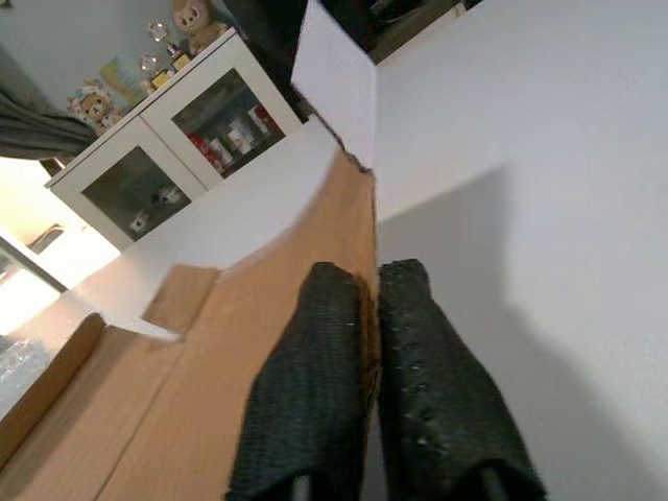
Prompt: What depth would a depth sensor at the camera report for the spot at pixel (211,343)?
Response: about 222 millimeters

Prompt: What depth would a depth sensor at the camera report for the spot at pixel (508,210)?
Response: about 164 millimeters

Prompt: What depth would a depth sensor at the camera report for the spot at pixel (33,428)?
Response: about 236 millimeters

